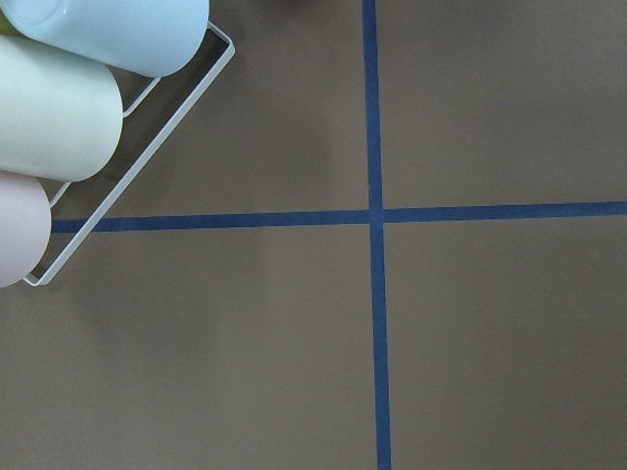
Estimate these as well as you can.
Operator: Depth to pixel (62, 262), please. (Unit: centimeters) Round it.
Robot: ~38 cm.
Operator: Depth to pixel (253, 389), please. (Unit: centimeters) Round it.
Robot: ~37 cm.
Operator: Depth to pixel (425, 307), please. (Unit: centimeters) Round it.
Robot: ~37 cm.
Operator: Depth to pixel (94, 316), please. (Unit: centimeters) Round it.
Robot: ~38 cm.
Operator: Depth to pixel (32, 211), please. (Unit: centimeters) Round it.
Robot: ~28 cm.
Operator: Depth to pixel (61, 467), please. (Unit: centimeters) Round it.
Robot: ~37 cm.
